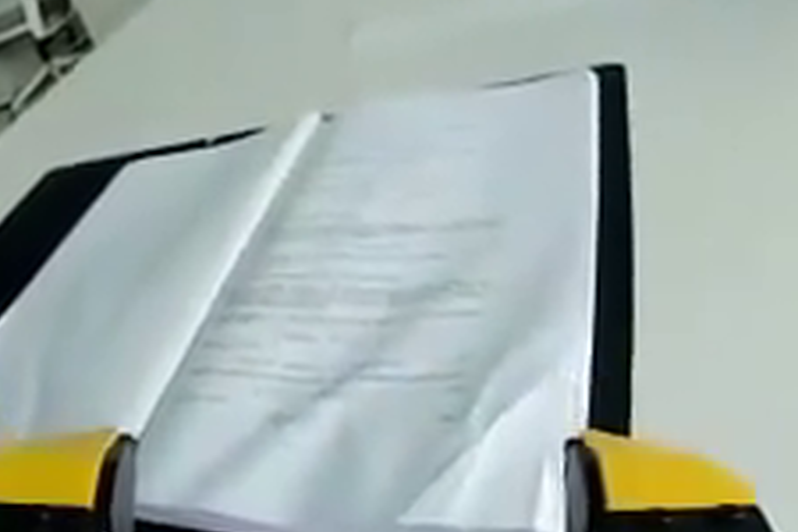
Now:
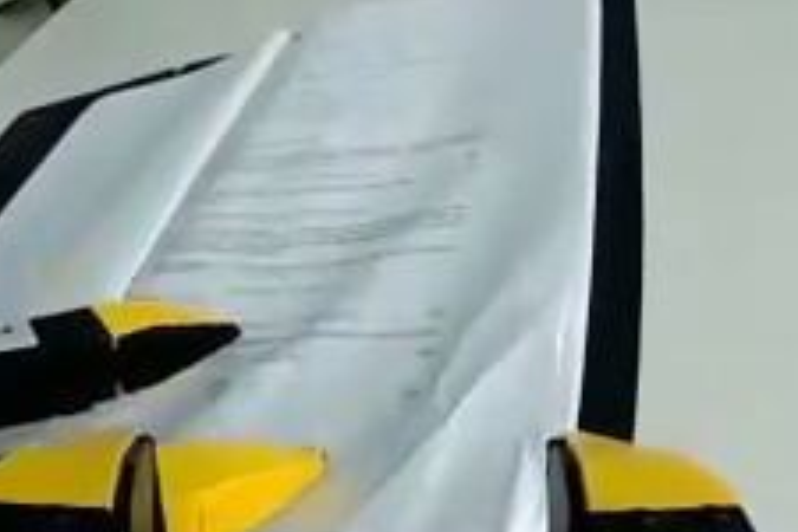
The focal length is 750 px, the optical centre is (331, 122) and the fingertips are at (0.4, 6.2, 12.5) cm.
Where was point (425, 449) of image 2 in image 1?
[461, 462]
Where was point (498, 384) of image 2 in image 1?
[521, 416]
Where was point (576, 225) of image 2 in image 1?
[581, 292]
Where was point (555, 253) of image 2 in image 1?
[565, 316]
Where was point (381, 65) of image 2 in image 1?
[409, 153]
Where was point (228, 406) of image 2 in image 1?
[291, 433]
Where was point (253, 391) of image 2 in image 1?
[312, 422]
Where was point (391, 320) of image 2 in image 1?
[428, 367]
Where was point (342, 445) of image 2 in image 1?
[388, 461]
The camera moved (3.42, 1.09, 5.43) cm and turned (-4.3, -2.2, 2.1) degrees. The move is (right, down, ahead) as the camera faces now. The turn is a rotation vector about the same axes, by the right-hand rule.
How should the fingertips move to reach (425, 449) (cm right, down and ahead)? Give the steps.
Same point in image 1: (461, 462)
Lens distortion: too large to triangulate
Estimated depth ~ 17.6 cm
Right of the camera ~ 2.4 cm
Down from the camera ~ 8.3 cm
From the fingertips = (right, down, depth) - fingertips = (2.4, 8.3, 17.6) - (0.4, 6.2, 12.5) = (2.0, 2.1, 5.1) cm
Would closing now pinch that exact spot? no
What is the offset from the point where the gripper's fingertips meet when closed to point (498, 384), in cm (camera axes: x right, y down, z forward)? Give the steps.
Same point in image 1: (521, 416)
Lens distortion: too large to triangulate
Estimated depth ~ 18.4 cm
Right of the camera ~ 4.4 cm
Down from the camera ~ 6.8 cm
From the fingertips = (right, down, depth) - fingertips = (4.4, 6.8, 18.4) - (0.4, 6.2, 12.5) = (4.0, 0.6, 5.9) cm
Would closing now pinch that exact spot? no
